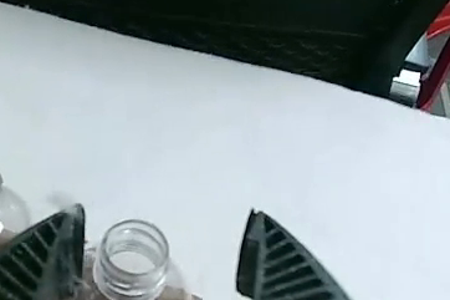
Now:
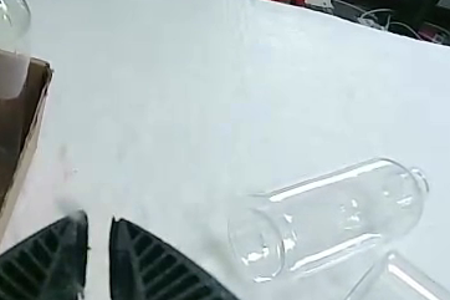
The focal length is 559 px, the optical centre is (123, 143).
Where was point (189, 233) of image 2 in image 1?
out of view
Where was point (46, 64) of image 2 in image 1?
out of view
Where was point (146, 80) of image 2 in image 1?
hidden
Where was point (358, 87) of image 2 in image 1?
out of view
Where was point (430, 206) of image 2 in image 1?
out of view
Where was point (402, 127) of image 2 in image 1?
out of view
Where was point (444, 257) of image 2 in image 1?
out of view
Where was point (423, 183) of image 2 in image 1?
out of view
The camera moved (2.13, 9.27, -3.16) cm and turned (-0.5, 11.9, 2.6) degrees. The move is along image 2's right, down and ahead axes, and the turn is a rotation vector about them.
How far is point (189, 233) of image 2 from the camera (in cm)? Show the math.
Match in image 1: out of view, so can't triangulate
Depth ≈ 26.6 cm
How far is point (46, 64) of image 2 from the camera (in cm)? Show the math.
Match in image 1: out of view, so can't triangulate
Depth ≈ 25.0 cm
